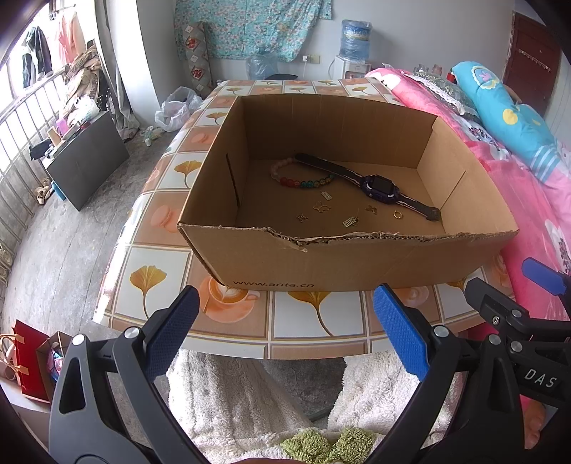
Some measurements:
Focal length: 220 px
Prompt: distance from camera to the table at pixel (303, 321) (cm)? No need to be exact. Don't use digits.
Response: Twenty centimetres

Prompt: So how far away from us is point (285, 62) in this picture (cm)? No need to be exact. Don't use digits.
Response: One hundred fifty-seven centimetres

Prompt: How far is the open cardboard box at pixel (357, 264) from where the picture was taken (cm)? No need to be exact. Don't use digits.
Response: Sixteen centimetres

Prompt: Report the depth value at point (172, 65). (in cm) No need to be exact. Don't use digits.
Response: One hundred twenty-nine centimetres

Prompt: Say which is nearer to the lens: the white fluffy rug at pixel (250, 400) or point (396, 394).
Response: Point (396, 394)

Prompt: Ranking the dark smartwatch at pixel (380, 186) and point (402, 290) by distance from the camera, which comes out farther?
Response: The dark smartwatch at pixel (380, 186)

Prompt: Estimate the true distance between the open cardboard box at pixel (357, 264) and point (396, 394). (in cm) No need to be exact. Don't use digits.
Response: Nineteen centimetres

